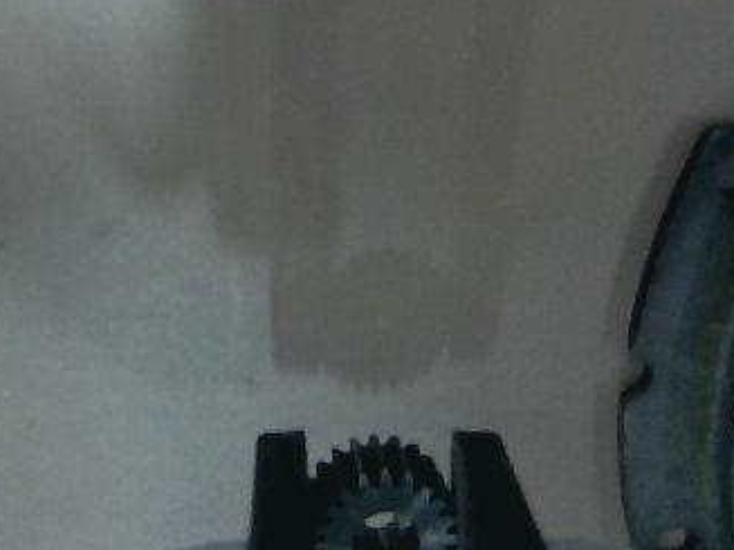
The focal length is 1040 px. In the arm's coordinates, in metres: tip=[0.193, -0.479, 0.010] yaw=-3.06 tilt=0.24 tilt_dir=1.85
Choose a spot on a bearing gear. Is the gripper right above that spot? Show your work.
Bearing gear: pixel (389, 535)
Where the gripper would land: (378, 496)
Error right in the image: about 0.000 m
Error up in the image: about 0.000 m
Image right, in the arm's axes = (cos(yaw), sin(yaw)) = (cos(-3.06), sin(-3.06)) = (-0.997, -0.082)
Image up, in the arm's axes = (-sin(yaw), cos(yaw)) = (0.082, -0.997)
Move = error right * image right + error up * image up = 0.000 * (-0.997, -0.082) + 0.000 * (0.082, -0.997) = (0.000, 0.000) m
New position = tip + move = (0.193, -0.479) + (0.000, 0.000) = (0.193, -0.479) m
Length of the move = sqrt(0.000^2 + 0.000^2) = 0.000 m
Lined up (within 0.02 m)? 0.000 < 0.02, so yes
